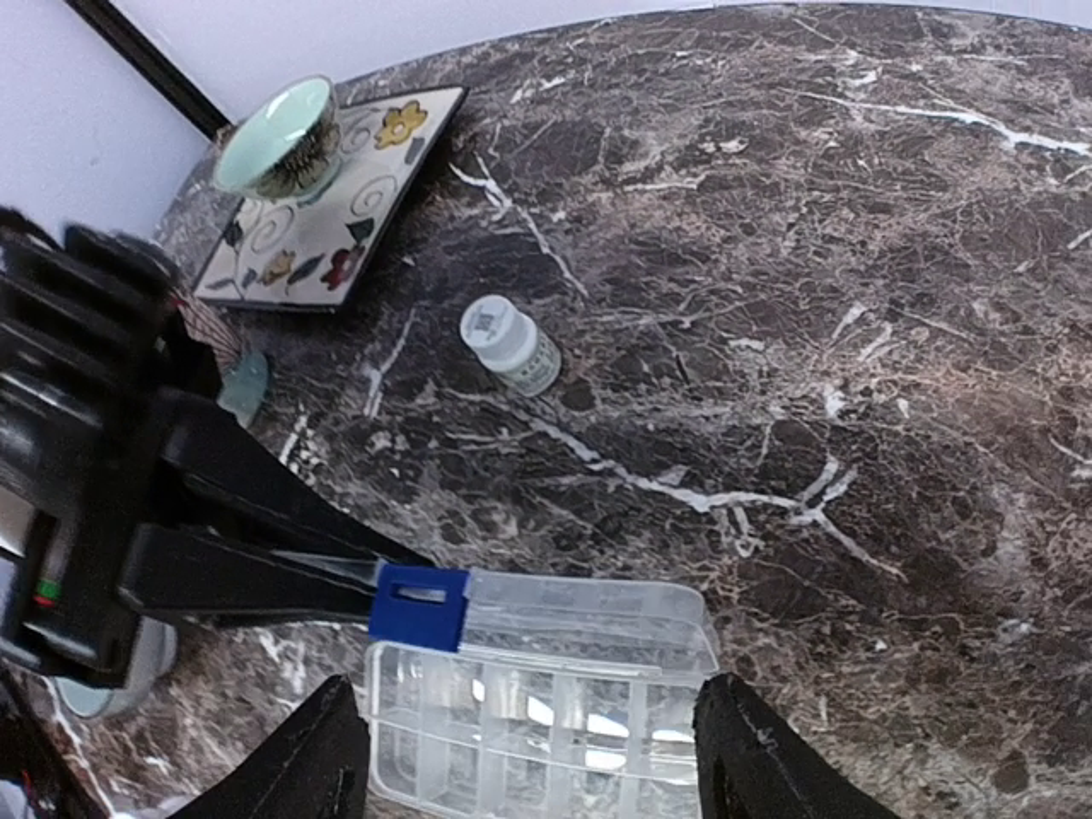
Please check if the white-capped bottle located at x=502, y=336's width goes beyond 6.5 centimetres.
no
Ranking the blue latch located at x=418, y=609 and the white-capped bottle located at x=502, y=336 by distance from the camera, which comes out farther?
I think the white-capped bottle.
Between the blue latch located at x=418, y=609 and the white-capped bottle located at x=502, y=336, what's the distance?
13.4 centimetres
